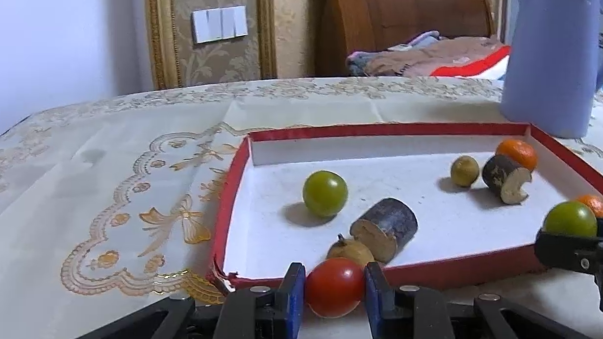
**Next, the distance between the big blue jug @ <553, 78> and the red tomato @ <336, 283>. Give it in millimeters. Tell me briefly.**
Straight line: 461 millimeters.

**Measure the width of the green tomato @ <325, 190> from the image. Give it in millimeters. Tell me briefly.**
Looks like 34 millimeters.

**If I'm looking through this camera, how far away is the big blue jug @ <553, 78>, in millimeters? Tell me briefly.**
About 430 millimeters.

